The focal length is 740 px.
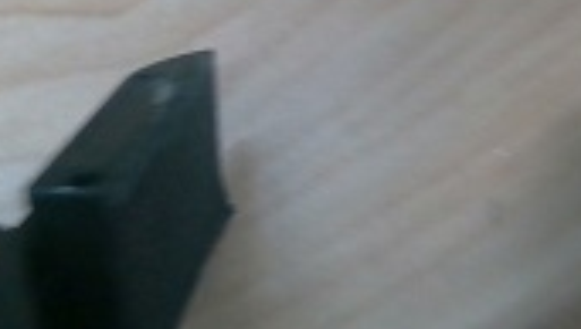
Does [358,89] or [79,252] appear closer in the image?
[79,252]

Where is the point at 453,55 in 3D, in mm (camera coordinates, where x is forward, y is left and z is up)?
(113, -26, 17)

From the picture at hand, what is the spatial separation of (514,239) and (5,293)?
6.7cm

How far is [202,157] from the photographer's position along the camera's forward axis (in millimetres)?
88

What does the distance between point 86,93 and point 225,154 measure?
2.5cm

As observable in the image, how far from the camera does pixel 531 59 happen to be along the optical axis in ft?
0.367

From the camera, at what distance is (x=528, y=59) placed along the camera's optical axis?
112 millimetres

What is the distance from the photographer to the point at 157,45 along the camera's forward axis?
0.120 metres

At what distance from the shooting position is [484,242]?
0.103 meters

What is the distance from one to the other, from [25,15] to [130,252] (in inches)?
2.70

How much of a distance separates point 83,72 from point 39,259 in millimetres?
55

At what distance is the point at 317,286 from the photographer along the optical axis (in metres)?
0.104

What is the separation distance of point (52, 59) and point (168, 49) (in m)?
0.018

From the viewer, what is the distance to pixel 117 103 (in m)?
0.083

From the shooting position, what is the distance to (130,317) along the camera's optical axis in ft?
0.234

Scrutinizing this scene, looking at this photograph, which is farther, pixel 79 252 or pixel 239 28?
pixel 239 28

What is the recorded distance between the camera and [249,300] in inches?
4.11

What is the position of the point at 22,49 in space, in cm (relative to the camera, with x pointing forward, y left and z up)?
(12.2, 4.3, 1.9)

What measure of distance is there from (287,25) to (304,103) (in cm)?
1.4

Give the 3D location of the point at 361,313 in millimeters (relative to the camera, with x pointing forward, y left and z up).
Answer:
(102, -10, -20)

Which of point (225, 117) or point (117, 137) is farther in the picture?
point (225, 117)
